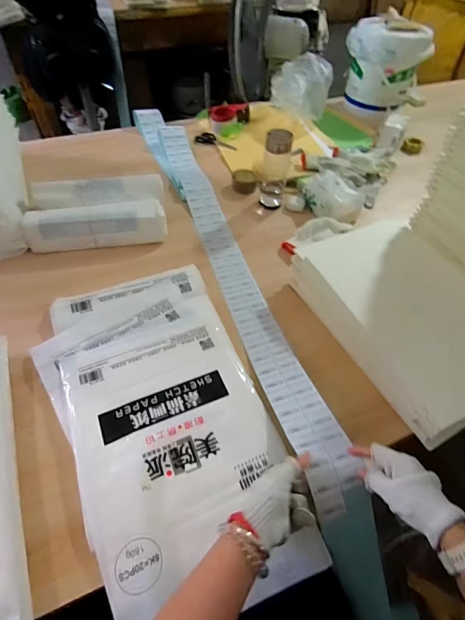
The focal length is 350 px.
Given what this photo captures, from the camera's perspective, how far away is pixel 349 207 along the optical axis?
2.840ft

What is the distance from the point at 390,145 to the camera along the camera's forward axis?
3.592ft

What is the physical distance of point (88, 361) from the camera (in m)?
0.62

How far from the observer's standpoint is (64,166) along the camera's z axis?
1029mm

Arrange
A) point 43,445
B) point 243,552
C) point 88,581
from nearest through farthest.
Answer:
point 243,552
point 88,581
point 43,445

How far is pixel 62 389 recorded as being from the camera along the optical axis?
0.59 metres

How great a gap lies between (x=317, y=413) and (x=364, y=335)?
0.501ft

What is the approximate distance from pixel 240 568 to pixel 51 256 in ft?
2.31

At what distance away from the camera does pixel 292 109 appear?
1175 millimetres

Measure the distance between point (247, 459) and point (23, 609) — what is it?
1.023 ft

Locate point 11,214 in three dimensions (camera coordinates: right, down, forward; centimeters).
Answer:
(-47.5, -20.7, 75.2)

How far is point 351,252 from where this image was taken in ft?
2.37

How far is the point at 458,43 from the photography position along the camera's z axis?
72.56 inches

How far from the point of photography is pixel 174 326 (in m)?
0.68

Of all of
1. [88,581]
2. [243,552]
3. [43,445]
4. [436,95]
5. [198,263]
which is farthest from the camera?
[436,95]

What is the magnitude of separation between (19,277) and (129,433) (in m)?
0.43

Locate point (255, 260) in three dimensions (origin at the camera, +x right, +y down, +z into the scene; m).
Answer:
(0.055, -0.118, 0.823)

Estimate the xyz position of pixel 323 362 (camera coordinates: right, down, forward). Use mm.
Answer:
(165, 95, 636)

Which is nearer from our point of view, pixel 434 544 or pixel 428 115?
pixel 434 544

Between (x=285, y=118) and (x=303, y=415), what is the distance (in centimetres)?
100.1

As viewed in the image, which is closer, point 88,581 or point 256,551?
point 256,551

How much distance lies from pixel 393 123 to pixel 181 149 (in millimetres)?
657

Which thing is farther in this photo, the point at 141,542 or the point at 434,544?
the point at 141,542
